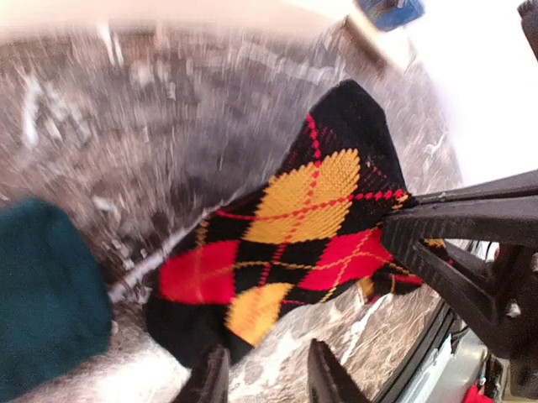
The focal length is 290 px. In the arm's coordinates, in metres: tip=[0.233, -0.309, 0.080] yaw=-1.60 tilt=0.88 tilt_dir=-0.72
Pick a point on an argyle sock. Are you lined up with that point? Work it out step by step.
Argyle sock: pixel (310, 227)
Going straight down, the gripper lands at: (198, 325)
Offset right in the picture ≈ 0.021 m
Offset up in the picture ≈ 0.046 m
Picture right, in the arm's axes = (cos(yaw), sin(yaw)) = (cos(-1.60), sin(-1.60)) = (-0.029, -1.000)
Picture up, in the arm's axes = (-sin(yaw), cos(yaw)) = (1.000, -0.029)
Move = offset right · picture right + offset up · picture up = 0.021 · (-0.029, -1.000) + 0.046 · (1.000, -0.029) = (0.045, -0.022) m
New position = tip + move = (0.233, -0.309) + (0.045, -0.022) = (0.278, -0.331) m
Distance to move = √(0.045² + (-0.022)²) = 0.050 m
Lined up (within 0.02 m)? 0.050 ≥ 0.02, so no
